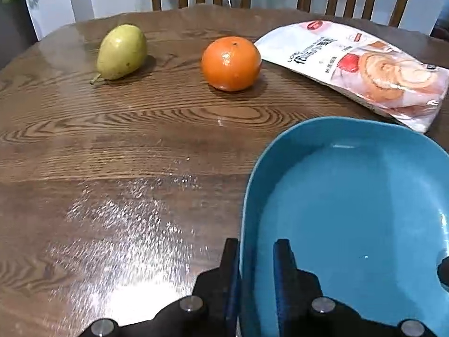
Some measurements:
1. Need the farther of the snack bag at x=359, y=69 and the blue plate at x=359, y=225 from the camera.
The snack bag
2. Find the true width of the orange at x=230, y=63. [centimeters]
6.0 centimeters
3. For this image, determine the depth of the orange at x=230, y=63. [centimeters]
26.0 centimeters
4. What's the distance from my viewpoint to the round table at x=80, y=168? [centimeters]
22.3 centimeters
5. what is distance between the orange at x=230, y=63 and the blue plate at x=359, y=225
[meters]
0.194 meters
